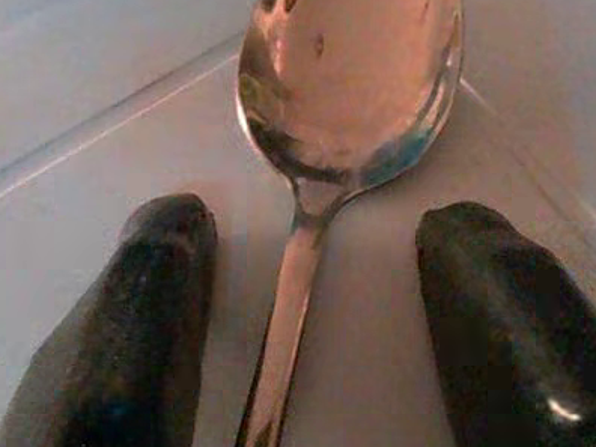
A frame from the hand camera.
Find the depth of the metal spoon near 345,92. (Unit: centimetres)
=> 11.2 cm
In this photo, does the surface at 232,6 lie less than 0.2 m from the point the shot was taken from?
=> yes
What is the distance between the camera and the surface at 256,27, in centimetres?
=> 11.5 cm
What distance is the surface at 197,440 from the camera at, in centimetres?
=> 8.9 cm
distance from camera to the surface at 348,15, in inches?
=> 4.4 in
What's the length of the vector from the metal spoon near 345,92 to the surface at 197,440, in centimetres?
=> 6.5 cm
